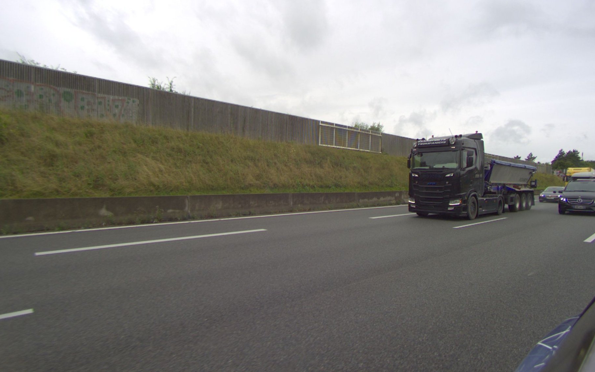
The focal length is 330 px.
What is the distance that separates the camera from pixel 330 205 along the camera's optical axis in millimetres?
19676

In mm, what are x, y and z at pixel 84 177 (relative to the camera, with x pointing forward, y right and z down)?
(13591, -9070, -332)

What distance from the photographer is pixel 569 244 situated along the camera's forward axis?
8.44 m

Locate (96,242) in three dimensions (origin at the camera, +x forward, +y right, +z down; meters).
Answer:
(7.91, -4.99, 1.34)

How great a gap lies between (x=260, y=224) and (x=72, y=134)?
1148cm

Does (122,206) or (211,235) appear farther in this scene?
(122,206)

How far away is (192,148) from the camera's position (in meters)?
19.4

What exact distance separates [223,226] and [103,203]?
434cm

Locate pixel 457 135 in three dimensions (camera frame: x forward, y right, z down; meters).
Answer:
(14.57, 7.06, -2.14)

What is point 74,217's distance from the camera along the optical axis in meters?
10.5

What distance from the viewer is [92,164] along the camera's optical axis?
46.3 ft

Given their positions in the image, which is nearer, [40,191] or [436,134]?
[40,191]

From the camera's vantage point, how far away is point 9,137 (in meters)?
13.7

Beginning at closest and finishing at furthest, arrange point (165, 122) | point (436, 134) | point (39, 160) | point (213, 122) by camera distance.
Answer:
point (39, 160) < point (436, 134) < point (165, 122) < point (213, 122)

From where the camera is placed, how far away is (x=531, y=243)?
844cm

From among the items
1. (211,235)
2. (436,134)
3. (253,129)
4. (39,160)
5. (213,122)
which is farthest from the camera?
(253,129)

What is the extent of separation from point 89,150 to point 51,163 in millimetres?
1706

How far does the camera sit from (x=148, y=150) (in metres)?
17.3

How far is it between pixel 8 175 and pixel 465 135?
18.7m

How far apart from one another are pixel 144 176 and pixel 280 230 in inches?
345

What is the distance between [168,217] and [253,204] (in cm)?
434

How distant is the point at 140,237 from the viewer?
28.3 ft

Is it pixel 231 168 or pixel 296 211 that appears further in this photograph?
pixel 231 168
